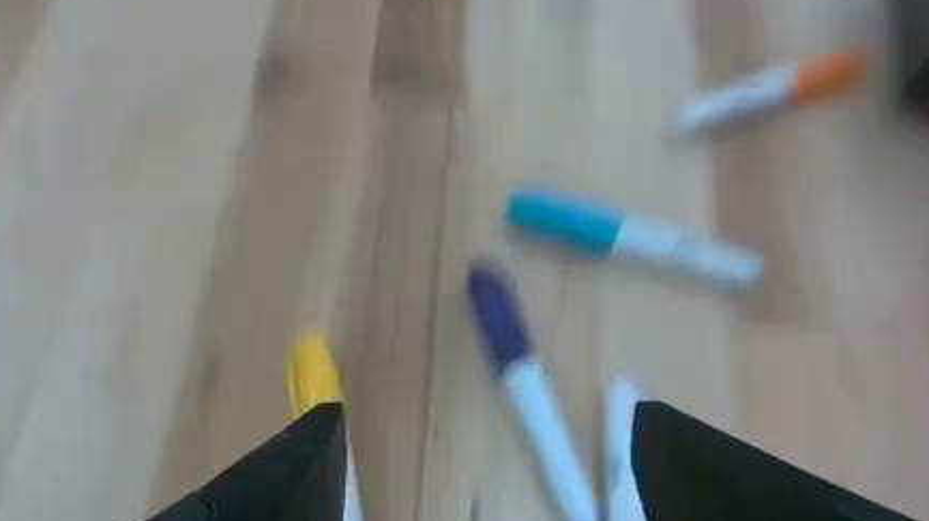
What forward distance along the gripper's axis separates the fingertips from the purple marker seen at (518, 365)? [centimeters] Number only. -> 9.9
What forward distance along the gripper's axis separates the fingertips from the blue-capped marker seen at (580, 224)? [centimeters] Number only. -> 13.2
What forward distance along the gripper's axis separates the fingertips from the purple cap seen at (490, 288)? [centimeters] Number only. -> 12.0
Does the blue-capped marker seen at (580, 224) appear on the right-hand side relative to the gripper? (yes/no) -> Yes
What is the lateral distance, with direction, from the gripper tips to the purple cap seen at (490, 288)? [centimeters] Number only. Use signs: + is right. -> 1.1
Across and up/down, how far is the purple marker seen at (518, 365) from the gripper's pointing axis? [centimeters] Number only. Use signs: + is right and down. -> [1.9, 3.7]
